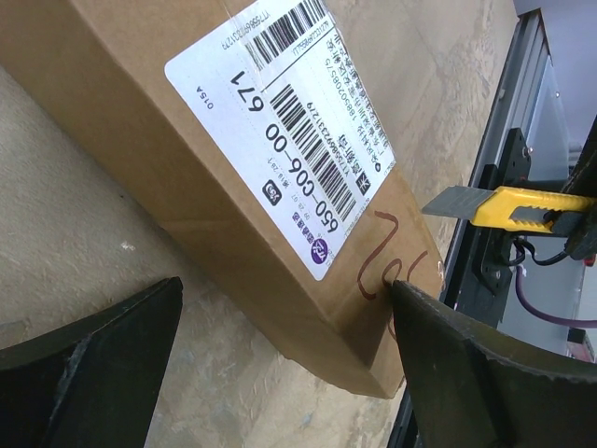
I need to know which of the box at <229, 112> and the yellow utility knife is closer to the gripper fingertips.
Comparing distances from the fingertips to the box at <229, 112> and to the yellow utility knife, the shorter one belongs to the box.

